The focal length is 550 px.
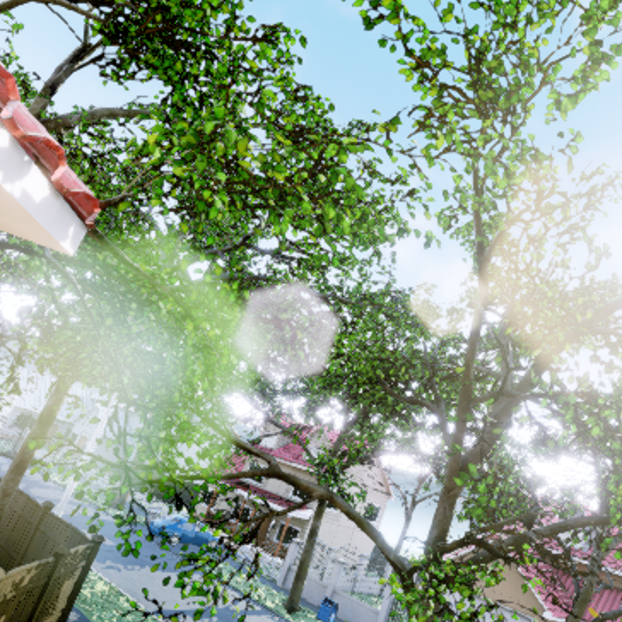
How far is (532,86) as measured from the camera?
630 centimetres

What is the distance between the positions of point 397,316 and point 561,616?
17535 mm

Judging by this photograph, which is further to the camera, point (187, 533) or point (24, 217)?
point (187, 533)

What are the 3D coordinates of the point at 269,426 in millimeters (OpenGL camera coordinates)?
(-2829, -8902, -42782)

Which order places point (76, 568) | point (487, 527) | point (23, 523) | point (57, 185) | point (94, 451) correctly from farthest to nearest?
point (94, 451) > point (23, 523) > point (76, 568) > point (487, 527) > point (57, 185)

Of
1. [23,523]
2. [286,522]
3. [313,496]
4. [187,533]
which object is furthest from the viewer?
[286,522]

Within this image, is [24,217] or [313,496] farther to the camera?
[313,496]

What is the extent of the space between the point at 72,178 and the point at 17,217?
0.37m

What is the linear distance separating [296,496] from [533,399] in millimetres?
30636

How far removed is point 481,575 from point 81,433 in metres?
55.2

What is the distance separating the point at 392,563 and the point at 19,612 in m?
7.76

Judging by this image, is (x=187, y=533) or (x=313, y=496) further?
(x=187, y=533)

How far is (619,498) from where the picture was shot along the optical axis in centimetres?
921

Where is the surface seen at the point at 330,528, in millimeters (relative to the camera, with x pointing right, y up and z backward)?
(1668, -15066, -37806)

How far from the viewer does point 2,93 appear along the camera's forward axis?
2628mm

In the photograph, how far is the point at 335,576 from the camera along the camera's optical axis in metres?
28.1

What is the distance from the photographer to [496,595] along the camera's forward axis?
26.6m

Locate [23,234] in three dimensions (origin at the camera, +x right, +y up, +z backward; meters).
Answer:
(-1.73, 0.47, -3.63)

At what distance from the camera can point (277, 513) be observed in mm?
9716

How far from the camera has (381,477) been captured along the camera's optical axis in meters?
41.6

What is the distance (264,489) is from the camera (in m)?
40.2

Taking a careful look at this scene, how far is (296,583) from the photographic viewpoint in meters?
26.0

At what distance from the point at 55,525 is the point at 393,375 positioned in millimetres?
11146
